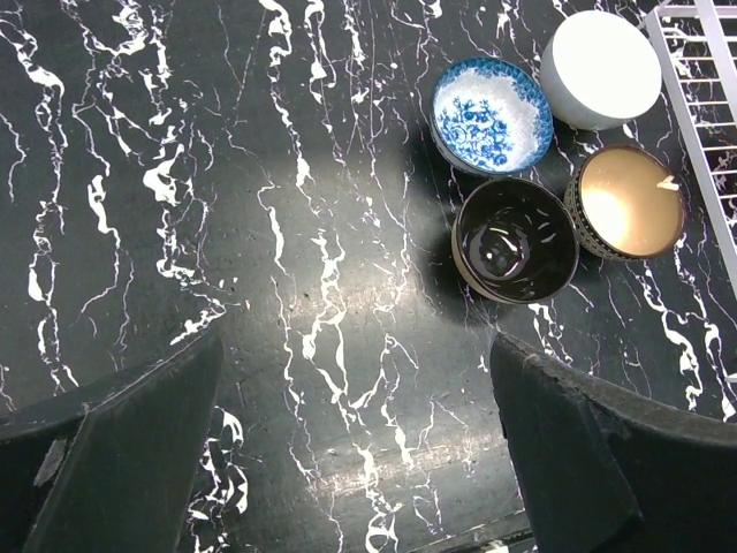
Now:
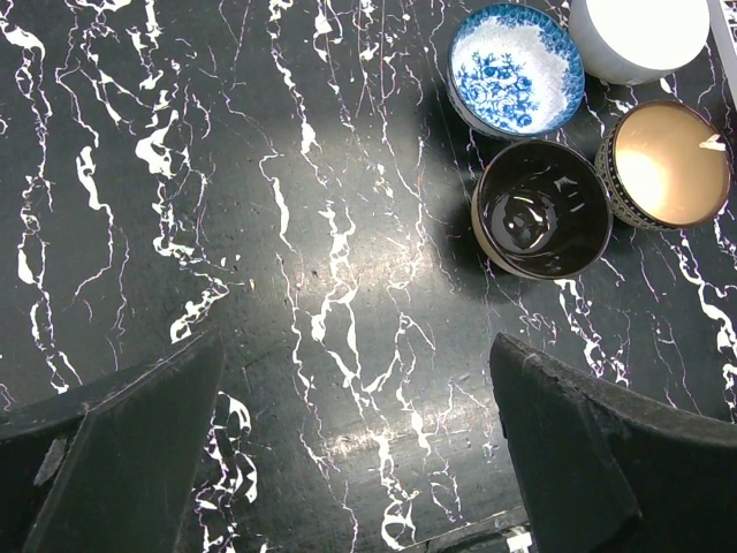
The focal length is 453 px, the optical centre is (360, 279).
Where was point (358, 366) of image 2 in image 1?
[346, 384]
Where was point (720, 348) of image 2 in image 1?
[682, 371]
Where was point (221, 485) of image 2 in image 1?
[213, 496]
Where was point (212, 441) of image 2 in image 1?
[206, 453]
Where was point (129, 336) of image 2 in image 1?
[131, 352]
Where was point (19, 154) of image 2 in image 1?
[34, 181]
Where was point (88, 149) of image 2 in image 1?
[99, 177]
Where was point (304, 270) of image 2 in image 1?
[297, 292]
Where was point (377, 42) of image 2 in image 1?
[367, 87]
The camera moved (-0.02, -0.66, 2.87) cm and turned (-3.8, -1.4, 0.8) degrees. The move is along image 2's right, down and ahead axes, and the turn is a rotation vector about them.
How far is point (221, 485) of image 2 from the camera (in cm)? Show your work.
Match in image 1: (213, 496)
Lens distortion: small
Corrected for the turn = (213, 496) rotated by (3.8, 1.4, -0.8) degrees = (232, 461)
Parallax in y = 461 - 485 = -24 px
Pixels from centre = 461 - 279 = 182 px
Depth = (focal length * move down - pixels from centre * move ahead) / parallax = (453 * (-0.66) - 182 * 2.87) / (-24) = (-298.98 - 522.34) / (-24) = -821.32 / (-24) = 34.2 cm
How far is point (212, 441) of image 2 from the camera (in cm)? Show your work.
Match in image 1: (206, 453)
Lens distortion: small
Corrected for the turn = (206, 453) rotated by (3.8, 1.4, -0.8) degrees = (224, 420)
Parallax in y = 420 - 441 = -21 px
Pixels from centre = 420 - 279 = 141 px
Depth = (focal length * move down - pixels from centre * move ahead) / parallax = (453 * (-0.66) - 141 * 2.87) / (-21) = (-298.98 - 404.67) / (-21) = -703.65 / (-21) = 33.5 cm
